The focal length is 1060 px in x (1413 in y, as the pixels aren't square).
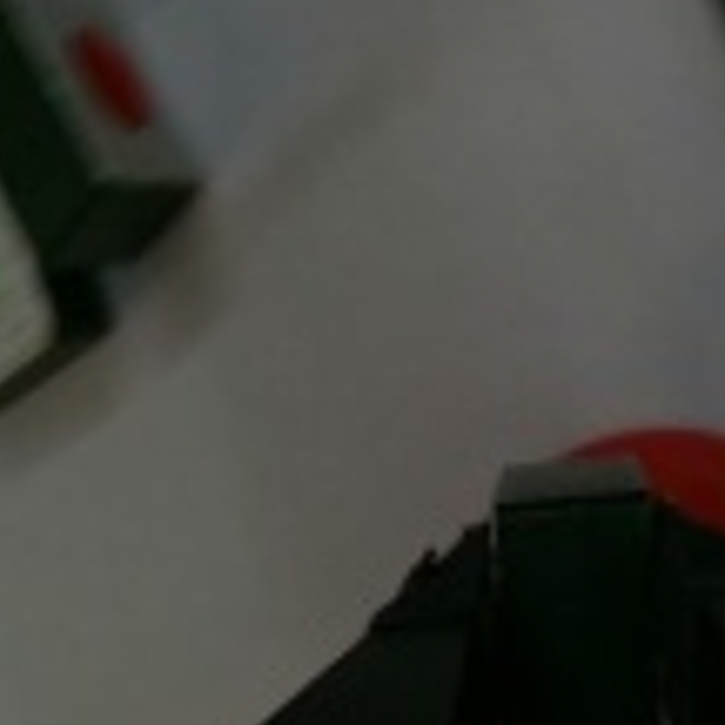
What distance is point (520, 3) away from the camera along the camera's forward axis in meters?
0.207

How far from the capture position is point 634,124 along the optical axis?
0.661ft

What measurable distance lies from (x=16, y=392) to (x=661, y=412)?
0.455 feet

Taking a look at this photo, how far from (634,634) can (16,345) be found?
0.140 metres

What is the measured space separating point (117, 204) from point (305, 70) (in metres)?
0.043

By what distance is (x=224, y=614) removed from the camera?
0.777 ft

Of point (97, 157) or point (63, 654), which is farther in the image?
point (63, 654)

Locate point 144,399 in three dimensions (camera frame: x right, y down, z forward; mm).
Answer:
(-47, 6, 240)

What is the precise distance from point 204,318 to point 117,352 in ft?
0.072

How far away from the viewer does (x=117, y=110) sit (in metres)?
0.216

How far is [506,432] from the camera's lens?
21.3cm

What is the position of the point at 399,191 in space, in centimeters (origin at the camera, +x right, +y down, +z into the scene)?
(0.8, -2.6, 21.8)

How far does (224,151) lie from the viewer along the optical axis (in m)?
0.230

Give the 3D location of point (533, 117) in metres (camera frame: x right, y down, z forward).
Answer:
(0.034, -0.036, 0.208)

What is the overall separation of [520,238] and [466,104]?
0.074 feet

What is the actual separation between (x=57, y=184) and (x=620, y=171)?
0.105 metres

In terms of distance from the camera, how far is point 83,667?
0.821 feet

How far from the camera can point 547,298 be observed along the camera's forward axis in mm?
209

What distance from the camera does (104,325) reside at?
239mm
